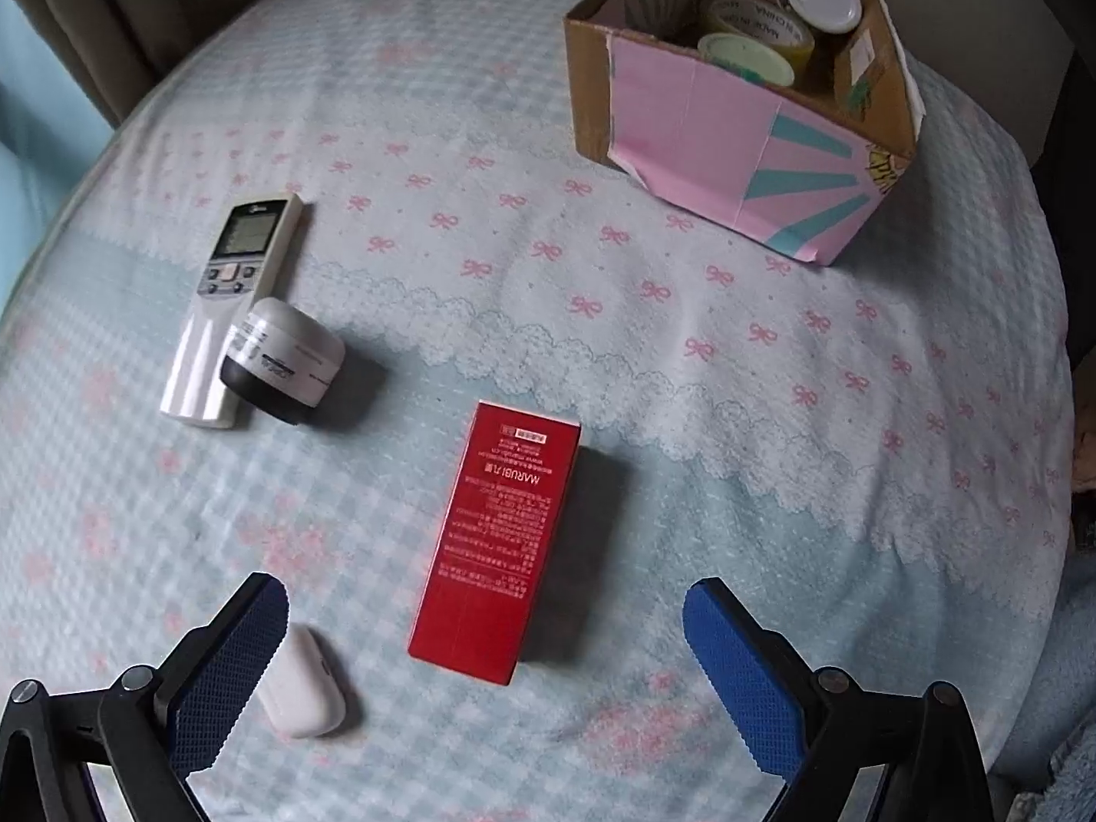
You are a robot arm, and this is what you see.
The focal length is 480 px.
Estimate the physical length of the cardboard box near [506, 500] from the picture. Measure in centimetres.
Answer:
10.3
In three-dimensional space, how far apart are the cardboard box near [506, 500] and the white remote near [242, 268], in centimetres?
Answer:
21.1
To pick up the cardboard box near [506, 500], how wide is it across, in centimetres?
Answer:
4.0
